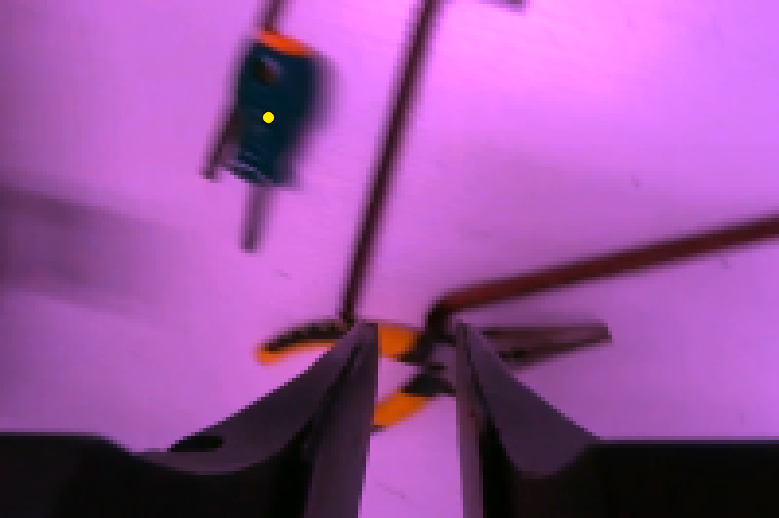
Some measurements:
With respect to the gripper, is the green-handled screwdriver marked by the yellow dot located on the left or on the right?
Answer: Confirmed: left.
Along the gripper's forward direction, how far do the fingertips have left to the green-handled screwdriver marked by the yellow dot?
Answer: Still 4.5 inches.
